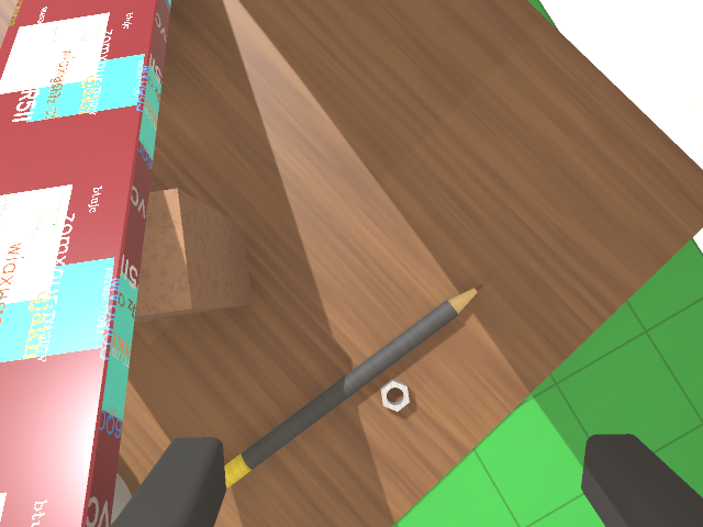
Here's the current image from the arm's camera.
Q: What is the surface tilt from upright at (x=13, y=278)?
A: 63 deg
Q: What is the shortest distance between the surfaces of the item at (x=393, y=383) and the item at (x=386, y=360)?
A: 0.2in
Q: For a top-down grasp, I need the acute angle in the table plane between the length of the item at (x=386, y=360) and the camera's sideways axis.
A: 37 deg
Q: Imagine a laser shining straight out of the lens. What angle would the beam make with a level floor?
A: 85 deg
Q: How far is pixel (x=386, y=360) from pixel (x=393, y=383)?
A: 0.4in
